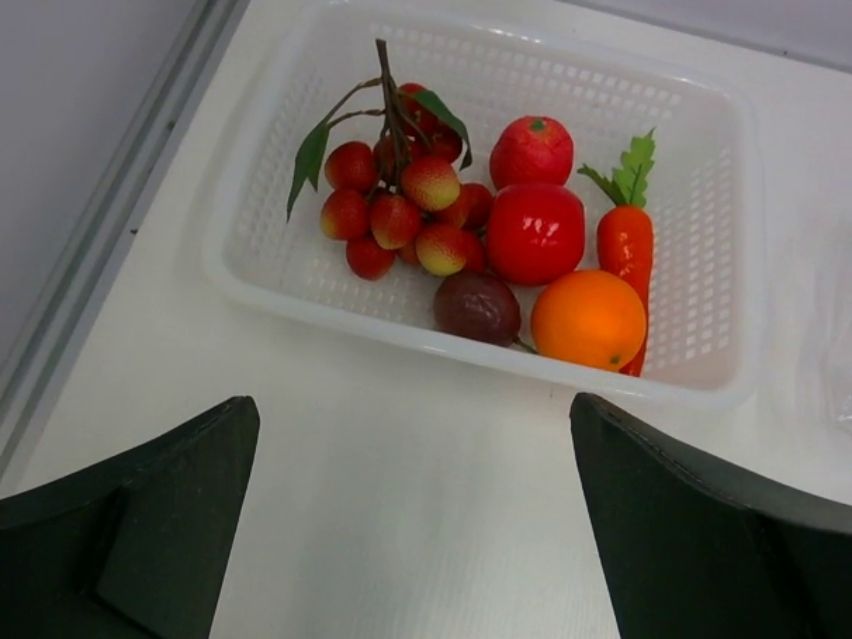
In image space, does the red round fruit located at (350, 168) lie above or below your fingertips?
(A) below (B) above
(B)
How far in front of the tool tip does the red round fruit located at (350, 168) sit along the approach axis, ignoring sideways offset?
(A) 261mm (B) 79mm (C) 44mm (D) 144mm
(A)
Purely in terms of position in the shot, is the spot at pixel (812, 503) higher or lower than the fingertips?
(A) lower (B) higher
(A)
